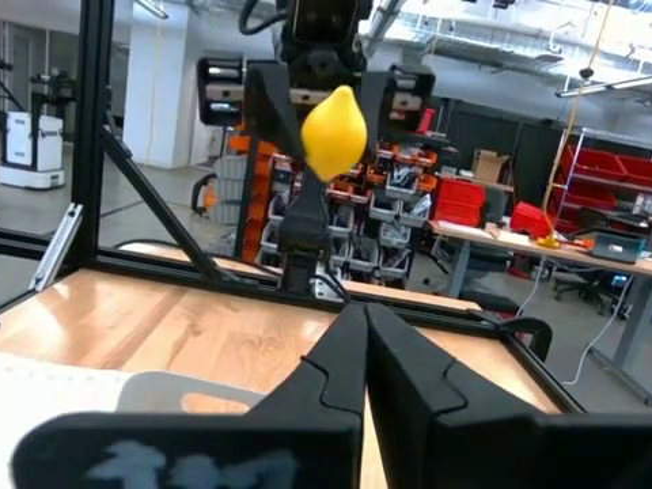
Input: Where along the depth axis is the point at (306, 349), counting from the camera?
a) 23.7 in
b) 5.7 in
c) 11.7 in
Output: a)
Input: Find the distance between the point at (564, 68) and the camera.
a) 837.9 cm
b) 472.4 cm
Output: b)
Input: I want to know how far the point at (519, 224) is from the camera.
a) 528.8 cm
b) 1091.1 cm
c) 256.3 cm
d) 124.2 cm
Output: c)
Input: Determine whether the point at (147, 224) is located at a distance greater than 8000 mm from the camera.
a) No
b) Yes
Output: a)
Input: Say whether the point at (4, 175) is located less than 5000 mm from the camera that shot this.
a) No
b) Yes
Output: b)
